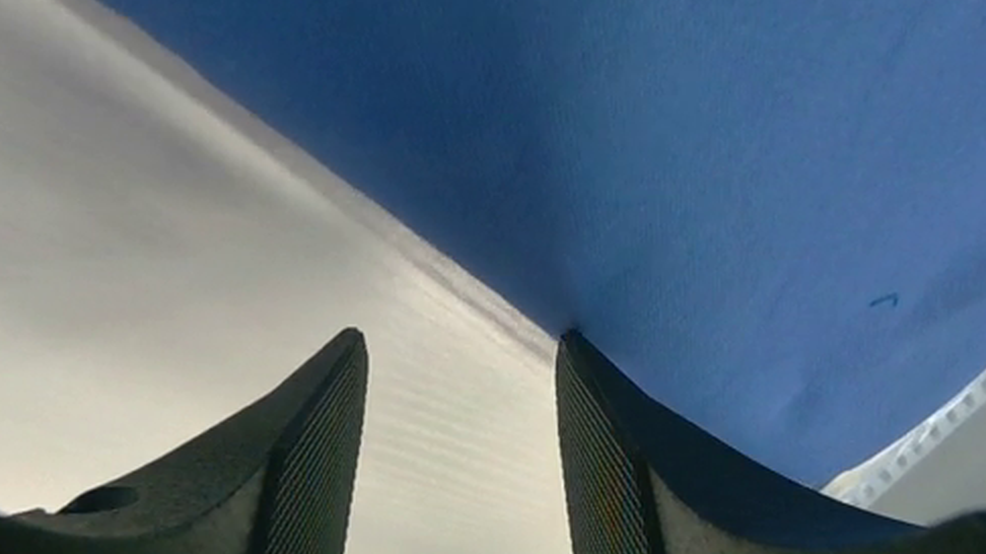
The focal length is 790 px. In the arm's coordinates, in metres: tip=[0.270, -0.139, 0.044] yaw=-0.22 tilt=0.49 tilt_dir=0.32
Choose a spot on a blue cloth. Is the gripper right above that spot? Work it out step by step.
Blue cloth: pixel (717, 49)
Spot straight below the gripper: (393, 255)
Error right in the image ≈ 0.045 m
Error up in the image ≈ 0.054 m
Image right, in the arm's axes = (cos(yaw), sin(yaw)) = (cos(-0.22), sin(-0.22)) = (0.976, -0.218)
Image up, in the arm's axes = (-sin(yaw), cos(yaw)) = (0.218, 0.976)
Move = error right * image right + error up * image up = 0.045 * (0.976, -0.218) + 0.054 * (0.218, 0.976) = (0.056, 0.043) m
Goal = tip + move = (0.270, -0.139) + (0.056, 0.043) = (0.326, -0.096) m
Length of the move = sqrt(0.056^2 + 0.043^2) = 0.071 m
Lined up (within 0.02 m)? 0.071 >= 0.02, so no
